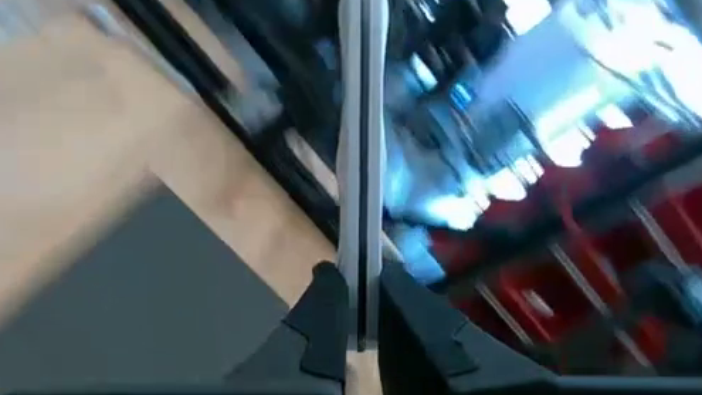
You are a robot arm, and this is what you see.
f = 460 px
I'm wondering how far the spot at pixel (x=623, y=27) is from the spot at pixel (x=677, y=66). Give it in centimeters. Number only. 37.3
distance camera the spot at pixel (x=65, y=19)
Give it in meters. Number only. 0.536
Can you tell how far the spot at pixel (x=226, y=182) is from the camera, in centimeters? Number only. 61.9
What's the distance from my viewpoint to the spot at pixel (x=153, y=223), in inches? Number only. 18.7
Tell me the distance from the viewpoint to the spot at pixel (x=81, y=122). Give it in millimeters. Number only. 471
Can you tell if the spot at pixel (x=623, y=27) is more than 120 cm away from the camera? Yes
